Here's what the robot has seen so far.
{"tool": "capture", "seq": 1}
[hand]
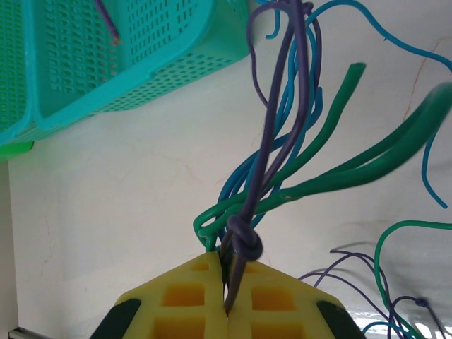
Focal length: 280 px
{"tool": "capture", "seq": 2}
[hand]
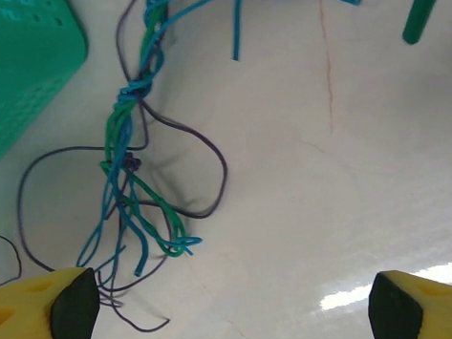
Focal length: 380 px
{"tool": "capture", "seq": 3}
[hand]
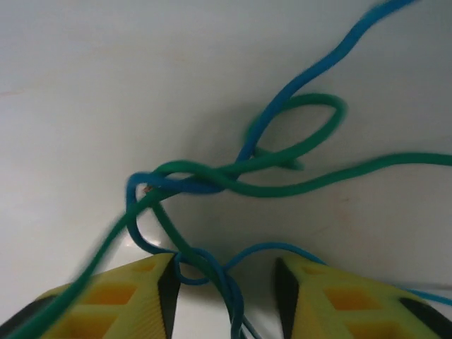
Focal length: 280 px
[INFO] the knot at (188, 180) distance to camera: 8.5 cm
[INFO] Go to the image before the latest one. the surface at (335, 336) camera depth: 18.6 cm
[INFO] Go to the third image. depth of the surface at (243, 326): 9.7 cm
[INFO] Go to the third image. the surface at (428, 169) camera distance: 7.8 cm
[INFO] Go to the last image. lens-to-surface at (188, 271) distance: 9.7 cm
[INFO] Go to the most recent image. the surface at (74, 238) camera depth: 10.3 cm
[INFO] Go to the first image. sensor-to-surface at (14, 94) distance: 50.3 cm
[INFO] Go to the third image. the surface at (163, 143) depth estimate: 9.1 cm
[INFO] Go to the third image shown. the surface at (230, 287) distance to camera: 9.4 cm
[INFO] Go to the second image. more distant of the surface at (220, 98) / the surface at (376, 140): The surface at (220, 98)
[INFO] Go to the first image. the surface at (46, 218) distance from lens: 53.1 cm
